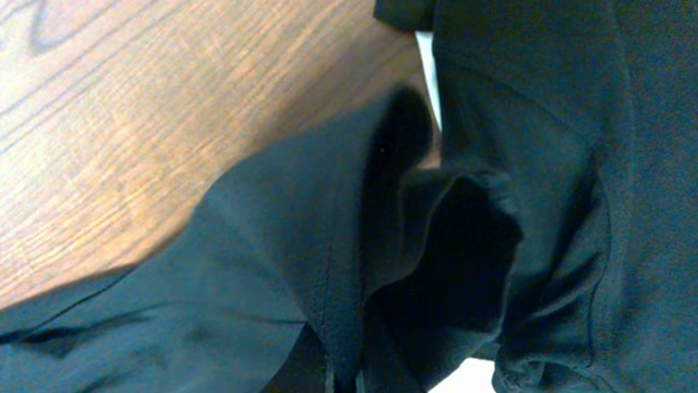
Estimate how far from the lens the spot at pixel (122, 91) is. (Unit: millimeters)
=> About 290 mm.
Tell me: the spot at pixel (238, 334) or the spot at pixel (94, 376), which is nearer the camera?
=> The spot at pixel (238, 334).
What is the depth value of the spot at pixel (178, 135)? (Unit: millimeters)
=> About 276 mm.
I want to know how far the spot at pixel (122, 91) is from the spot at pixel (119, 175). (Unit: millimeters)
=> About 70 mm.
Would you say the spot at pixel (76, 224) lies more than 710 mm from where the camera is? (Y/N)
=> N.
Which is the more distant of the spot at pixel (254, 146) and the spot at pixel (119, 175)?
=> The spot at pixel (119, 175).
